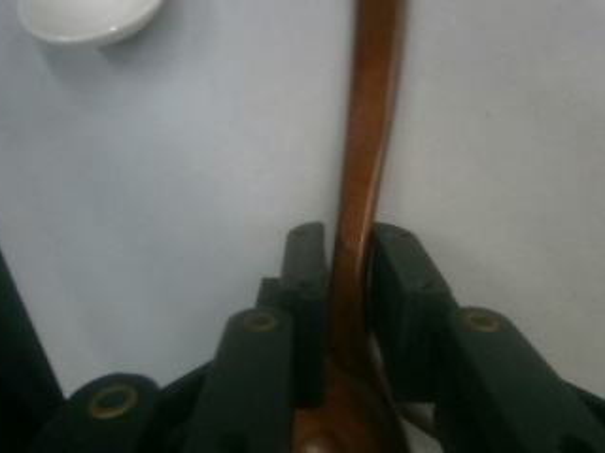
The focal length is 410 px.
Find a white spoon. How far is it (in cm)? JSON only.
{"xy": [69, 23], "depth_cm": 11.5}
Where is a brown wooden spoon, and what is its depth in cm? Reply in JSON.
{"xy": [354, 425], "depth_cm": 8.4}
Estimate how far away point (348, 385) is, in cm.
8.6
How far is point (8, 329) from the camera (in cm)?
16.3
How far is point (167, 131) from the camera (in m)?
0.124
